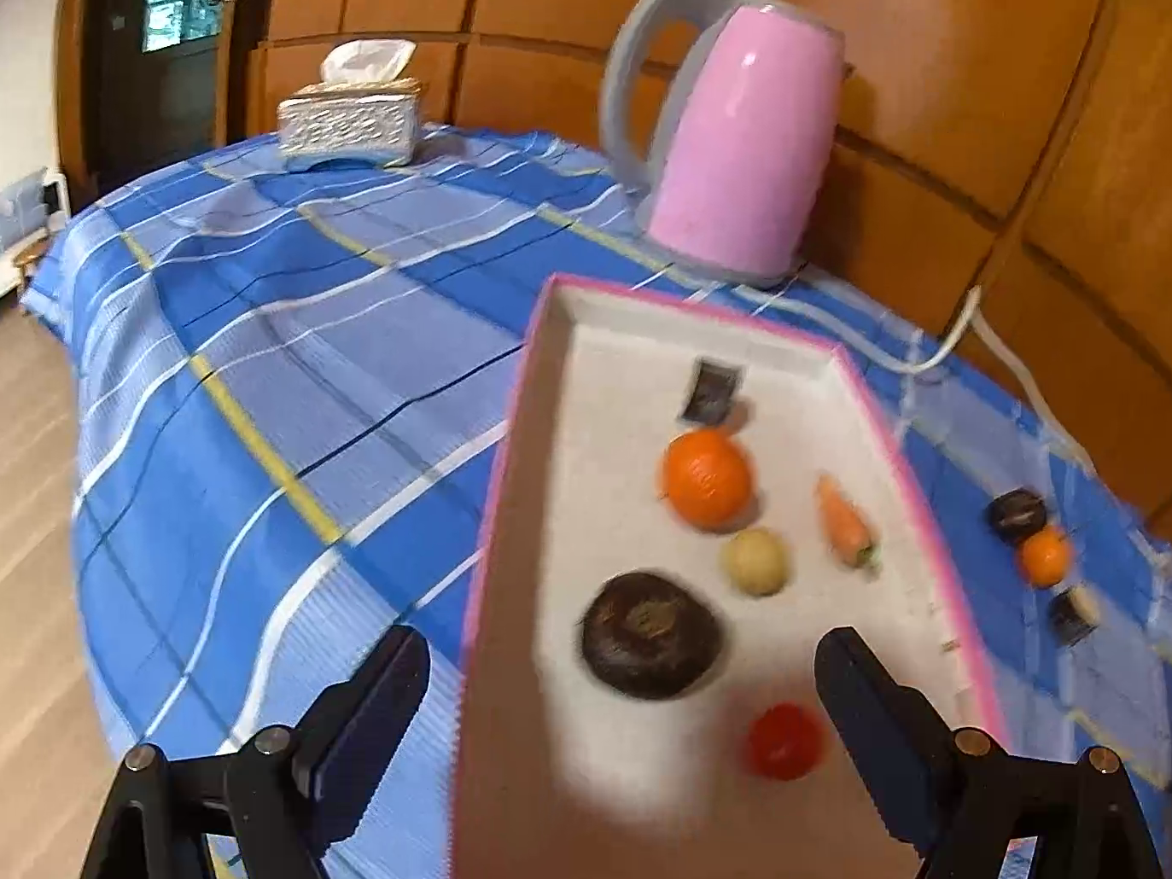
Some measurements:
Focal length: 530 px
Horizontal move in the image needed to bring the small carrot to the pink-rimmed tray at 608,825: left.
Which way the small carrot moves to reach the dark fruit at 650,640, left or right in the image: left.
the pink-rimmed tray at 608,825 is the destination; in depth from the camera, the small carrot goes closer
